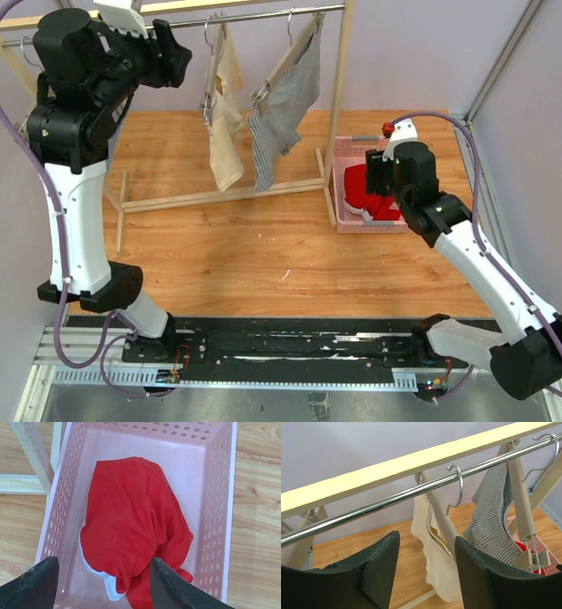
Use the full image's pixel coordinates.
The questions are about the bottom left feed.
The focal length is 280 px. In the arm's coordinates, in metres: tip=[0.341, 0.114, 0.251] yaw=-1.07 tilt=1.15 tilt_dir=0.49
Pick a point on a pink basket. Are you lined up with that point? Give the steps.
Pink basket: at (219, 490)
Spot straight below the gripper: (105, 589)
Error right in the picture ≈ 0.143 m
Error up in the picture ≈ 0.122 m
Picture right, in the arm's axes = (cos(yaw), sin(yaw)) = (cos(-1.07), sin(-1.07)) = (0.480, -0.877)
Picture up, in the arm's axes = (-sin(yaw), cos(yaw)) = (0.877, 0.480)
Move = error right × picture right + error up × picture up = 0.143 × (0.480, -0.877) + 0.122 × (0.877, 0.480) = (0.176, -0.067) m
Goal = tip + move = (0.341, 0.114) + (0.176, -0.067) = (0.517, 0.047) m
Length of the move = √(0.176² + (-0.067)²) = 0.188 m
Lined up (within 0.02 m)? 0.188 ≥ 0.02, so no
